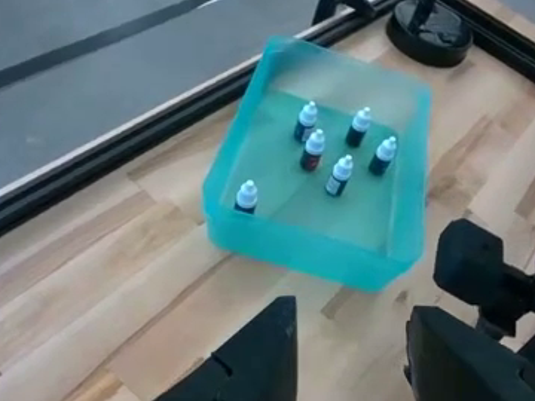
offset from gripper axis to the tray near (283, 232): left: 3.5 cm, then down: 6.6 cm
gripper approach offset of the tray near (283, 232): 24.7 cm
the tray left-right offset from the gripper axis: left: 3.5 cm
